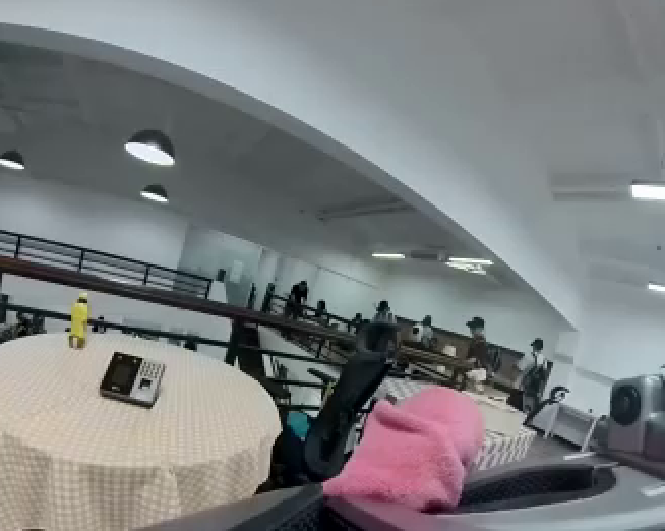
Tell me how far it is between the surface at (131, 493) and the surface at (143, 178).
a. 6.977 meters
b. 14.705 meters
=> a. 6.977 meters
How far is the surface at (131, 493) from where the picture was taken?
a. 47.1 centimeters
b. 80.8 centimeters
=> a. 47.1 centimeters
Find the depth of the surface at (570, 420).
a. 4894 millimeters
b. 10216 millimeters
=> a. 4894 millimeters
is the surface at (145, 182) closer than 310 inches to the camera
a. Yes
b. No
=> a. Yes
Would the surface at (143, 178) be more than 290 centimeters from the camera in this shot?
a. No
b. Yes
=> b. Yes
